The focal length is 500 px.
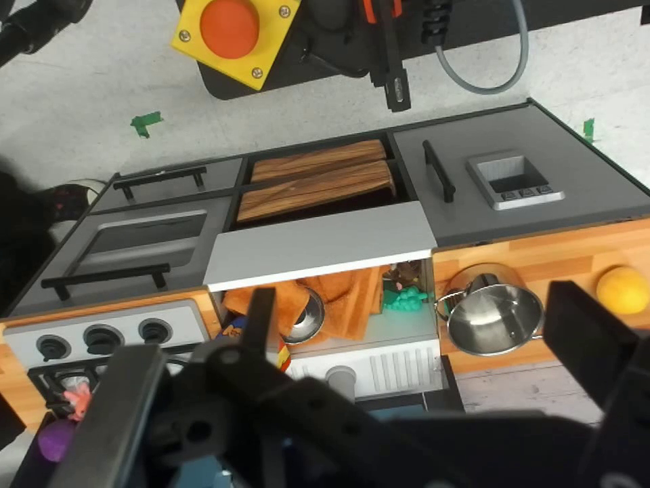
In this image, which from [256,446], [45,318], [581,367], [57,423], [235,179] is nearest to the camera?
[256,446]

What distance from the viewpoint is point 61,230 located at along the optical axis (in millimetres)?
1296

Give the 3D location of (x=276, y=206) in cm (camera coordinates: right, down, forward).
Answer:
(-9.4, -7.3, 97.0)

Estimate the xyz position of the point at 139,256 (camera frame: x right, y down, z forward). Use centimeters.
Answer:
(-33.6, 2.3, 91.1)

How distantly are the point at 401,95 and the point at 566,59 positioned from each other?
3.079 feet

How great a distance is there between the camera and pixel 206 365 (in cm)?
11.2

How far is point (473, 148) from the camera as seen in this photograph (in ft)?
3.387

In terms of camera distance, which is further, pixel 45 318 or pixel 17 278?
pixel 17 278

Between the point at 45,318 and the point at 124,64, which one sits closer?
the point at 45,318

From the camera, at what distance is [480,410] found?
808mm

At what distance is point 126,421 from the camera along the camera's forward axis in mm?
92

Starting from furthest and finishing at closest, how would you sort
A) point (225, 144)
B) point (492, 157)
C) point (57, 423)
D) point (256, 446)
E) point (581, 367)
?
point (225, 144) → point (492, 157) → point (57, 423) → point (581, 367) → point (256, 446)

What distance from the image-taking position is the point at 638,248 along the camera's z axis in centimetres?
70.5

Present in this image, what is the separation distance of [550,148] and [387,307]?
0.443 metres

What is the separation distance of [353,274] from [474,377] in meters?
0.292

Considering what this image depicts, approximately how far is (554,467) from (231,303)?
2.386 ft

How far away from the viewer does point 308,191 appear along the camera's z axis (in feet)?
3.279

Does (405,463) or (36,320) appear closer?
(405,463)

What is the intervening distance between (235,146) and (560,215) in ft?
2.587

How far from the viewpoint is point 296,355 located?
83.3cm

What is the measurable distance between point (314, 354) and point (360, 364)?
80 mm

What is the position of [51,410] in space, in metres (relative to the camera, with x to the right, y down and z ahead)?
(-0.451, 0.275, 0.831)

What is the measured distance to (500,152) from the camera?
3.226 ft
